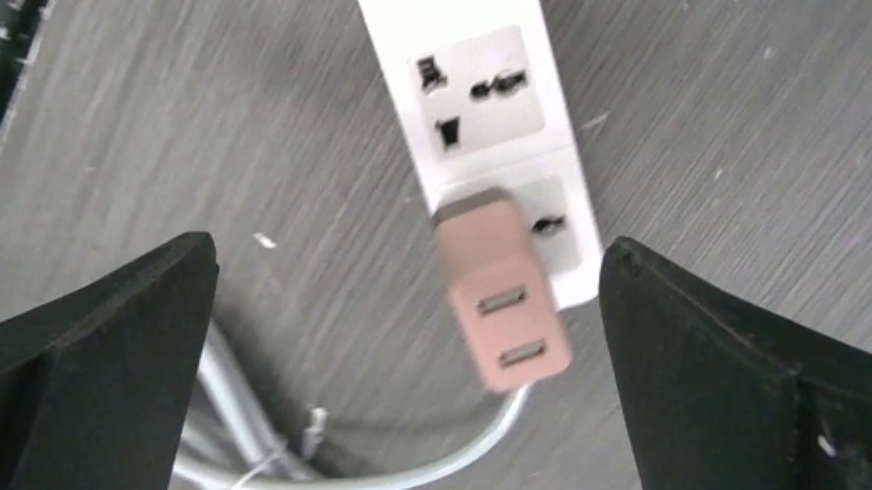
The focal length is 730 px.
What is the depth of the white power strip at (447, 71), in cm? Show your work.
Actual size ≈ 4.7 cm
Edges: (389, 90), (547, 41)
Apparent size = √((547 − 389)² + (90 − 41)²) = 165 px
Depth = focal length × actual size ÷ apparent size = 730 × 4.7 ÷ 165 = 20.8 cm
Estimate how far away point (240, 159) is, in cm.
25.0
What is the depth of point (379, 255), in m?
0.27
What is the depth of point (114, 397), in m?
0.10
